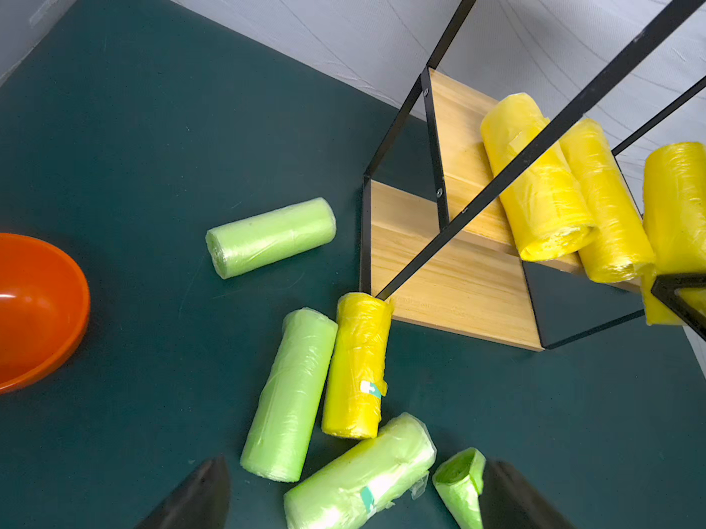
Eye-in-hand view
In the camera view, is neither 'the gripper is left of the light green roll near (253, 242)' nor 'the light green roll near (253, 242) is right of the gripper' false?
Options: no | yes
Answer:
no
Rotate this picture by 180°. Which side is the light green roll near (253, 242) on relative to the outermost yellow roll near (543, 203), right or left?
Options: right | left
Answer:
right
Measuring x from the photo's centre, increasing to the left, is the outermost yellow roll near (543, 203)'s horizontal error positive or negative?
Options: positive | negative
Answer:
negative
